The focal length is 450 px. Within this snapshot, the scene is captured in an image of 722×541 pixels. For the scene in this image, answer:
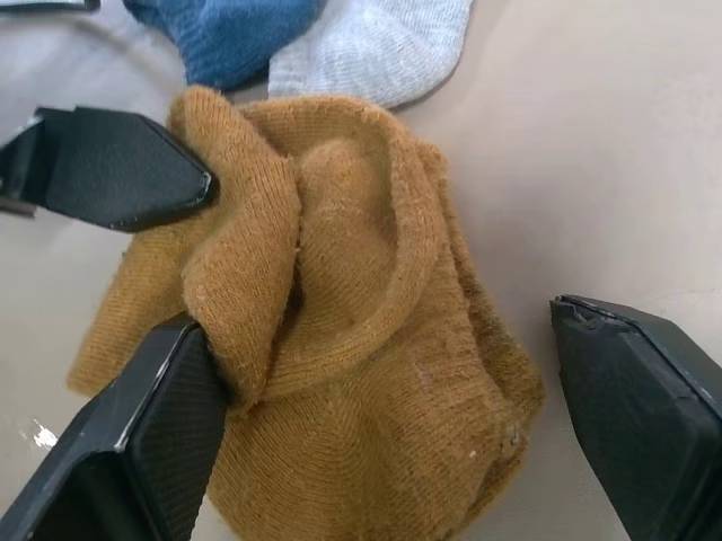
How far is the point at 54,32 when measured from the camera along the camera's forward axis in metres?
0.195

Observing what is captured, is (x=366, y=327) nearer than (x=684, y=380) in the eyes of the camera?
No

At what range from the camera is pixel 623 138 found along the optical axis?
10.9 centimetres

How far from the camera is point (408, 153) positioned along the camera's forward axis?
9.4 cm

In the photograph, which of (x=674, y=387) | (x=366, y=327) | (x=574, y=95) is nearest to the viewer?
(x=674, y=387)

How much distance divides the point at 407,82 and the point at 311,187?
0.166 ft

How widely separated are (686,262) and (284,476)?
9.7 cm

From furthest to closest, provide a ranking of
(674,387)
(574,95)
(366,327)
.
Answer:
1. (574,95)
2. (366,327)
3. (674,387)

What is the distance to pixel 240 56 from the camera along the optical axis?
0.473 feet

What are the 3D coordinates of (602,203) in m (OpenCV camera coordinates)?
(0.059, -0.016, 0.104)

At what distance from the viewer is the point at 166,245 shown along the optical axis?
10.4 centimetres

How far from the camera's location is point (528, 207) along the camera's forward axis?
10.8 cm

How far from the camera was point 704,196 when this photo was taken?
10.0cm

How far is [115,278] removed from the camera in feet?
0.349

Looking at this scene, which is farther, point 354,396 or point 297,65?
point 297,65

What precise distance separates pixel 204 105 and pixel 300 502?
8.8 centimetres

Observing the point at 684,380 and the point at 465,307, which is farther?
the point at 465,307

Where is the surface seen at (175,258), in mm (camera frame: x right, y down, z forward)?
(-41, -3, 102)

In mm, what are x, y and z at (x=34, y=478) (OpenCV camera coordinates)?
(-40, 26, 56)

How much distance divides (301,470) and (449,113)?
3.92 inches

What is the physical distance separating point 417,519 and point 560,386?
0.131ft

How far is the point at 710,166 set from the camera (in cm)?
10.2

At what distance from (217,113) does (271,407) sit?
6.5cm
